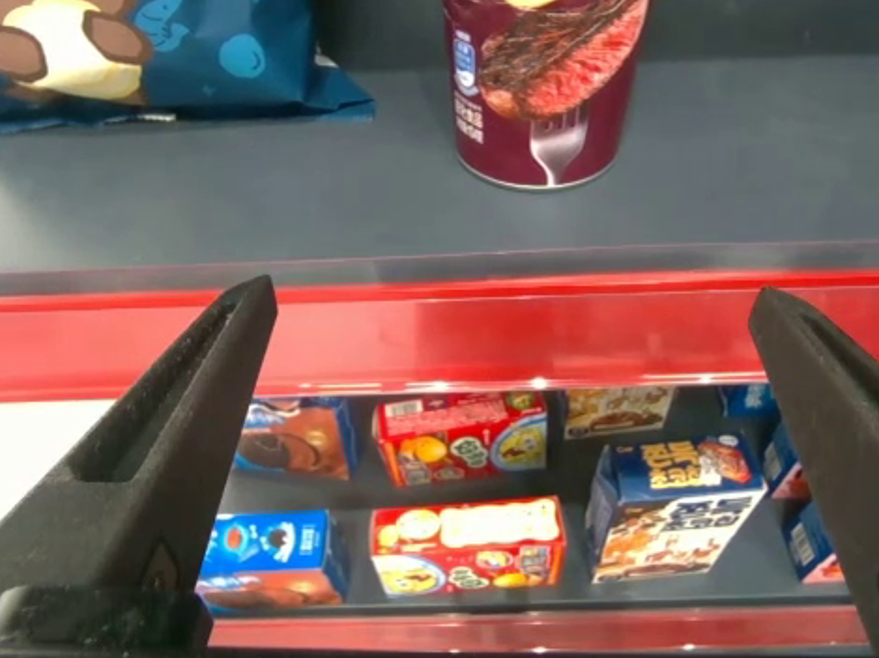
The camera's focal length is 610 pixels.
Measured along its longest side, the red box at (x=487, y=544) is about 14 cm.
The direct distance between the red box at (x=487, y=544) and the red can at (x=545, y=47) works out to 36 cm.
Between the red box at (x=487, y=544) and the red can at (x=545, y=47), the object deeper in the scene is the red box.
